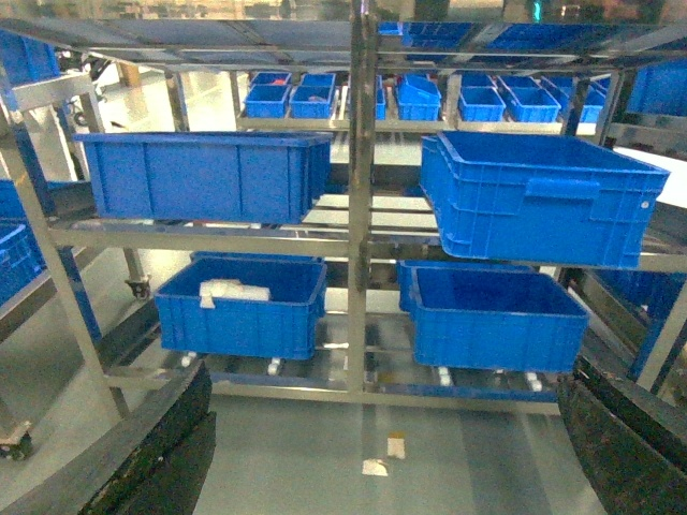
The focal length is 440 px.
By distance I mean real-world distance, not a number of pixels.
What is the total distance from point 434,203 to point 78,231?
758 mm

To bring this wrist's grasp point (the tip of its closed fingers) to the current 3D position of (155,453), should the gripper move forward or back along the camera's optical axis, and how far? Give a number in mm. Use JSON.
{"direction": "back", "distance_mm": 24}

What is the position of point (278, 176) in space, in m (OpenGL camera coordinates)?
(-0.151, 0.189, -0.879)

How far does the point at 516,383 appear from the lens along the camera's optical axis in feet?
3.85

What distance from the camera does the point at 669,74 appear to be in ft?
3.95

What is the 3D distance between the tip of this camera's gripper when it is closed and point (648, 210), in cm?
75.0

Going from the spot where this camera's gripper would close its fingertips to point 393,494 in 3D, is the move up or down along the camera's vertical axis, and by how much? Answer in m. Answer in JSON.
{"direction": "down", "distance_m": 0.561}

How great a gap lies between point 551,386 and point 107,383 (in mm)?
1138

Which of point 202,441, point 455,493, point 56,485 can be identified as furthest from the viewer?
point 455,493

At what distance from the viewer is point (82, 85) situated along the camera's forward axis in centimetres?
134.1

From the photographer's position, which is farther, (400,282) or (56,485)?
(400,282)

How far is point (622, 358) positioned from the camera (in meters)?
1.20

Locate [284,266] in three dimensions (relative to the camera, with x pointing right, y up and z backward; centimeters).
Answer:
(-21.4, 1.0, -136.3)

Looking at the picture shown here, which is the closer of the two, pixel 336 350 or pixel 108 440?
pixel 108 440

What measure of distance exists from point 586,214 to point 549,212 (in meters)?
0.06

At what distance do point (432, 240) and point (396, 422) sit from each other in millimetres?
715

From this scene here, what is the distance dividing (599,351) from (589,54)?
777 millimetres

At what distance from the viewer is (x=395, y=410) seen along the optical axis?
4.452ft

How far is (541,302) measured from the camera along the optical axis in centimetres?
132.5

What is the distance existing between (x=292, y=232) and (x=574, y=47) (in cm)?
68.8

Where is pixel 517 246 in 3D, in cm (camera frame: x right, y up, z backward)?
(27.6, 4.0, -73.0)

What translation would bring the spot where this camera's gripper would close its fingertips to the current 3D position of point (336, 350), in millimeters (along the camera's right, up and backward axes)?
(-61, -223, -1229)

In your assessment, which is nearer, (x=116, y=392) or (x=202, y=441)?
(x=202, y=441)

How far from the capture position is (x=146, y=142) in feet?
2.84

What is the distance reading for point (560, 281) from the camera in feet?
5.30

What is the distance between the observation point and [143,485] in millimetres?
74

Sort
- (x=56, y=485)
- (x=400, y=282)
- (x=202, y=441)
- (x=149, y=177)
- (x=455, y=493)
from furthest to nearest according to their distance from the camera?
(x=400, y=282)
(x=455, y=493)
(x=149, y=177)
(x=202, y=441)
(x=56, y=485)
